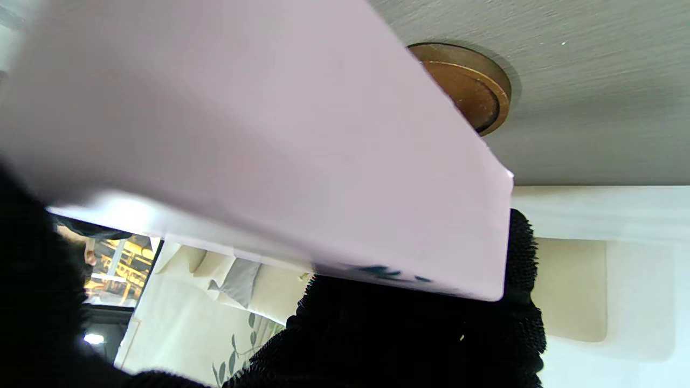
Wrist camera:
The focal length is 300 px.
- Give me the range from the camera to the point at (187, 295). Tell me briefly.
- The depth of the point at (187, 295) is 73.5 centimetres.
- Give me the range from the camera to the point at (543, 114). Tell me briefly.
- The depth of the point at (543, 114) is 24.9 centimetres.
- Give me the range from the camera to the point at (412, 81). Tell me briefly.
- The depth of the point at (412, 81) is 6.8 centimetres.
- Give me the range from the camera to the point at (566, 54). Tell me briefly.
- The depth of the point at (566, 54) is 18.4 centimetres.
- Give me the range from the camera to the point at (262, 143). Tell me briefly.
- The depth of the point at (262, 143) is 4.8 centimetres.
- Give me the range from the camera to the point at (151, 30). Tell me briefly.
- The depth of the point at (151, 30) is 4.0 centimetres.
